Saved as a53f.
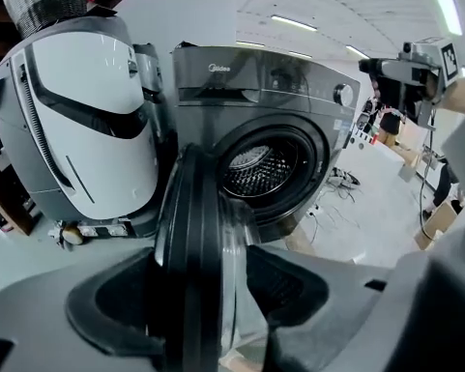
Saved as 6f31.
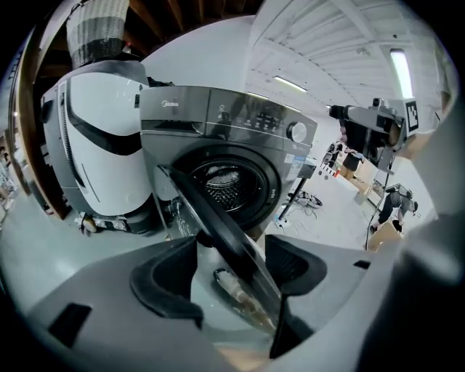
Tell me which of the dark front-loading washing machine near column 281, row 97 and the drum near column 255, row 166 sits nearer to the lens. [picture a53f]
the dark front-loading washing machine
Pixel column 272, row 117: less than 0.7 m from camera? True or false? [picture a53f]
true
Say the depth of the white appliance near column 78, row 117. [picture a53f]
about 0.279 m
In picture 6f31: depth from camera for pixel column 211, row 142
about 0.307 m
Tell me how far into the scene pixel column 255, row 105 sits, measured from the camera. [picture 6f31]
about 0.265 m
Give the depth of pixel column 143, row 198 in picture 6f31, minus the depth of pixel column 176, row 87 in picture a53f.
0.322 m
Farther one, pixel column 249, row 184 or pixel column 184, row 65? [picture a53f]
pixel column 249, row 184
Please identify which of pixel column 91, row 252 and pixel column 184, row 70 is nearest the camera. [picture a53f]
pixel column 184, row 70
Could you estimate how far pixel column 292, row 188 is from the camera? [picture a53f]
about 0.641 m
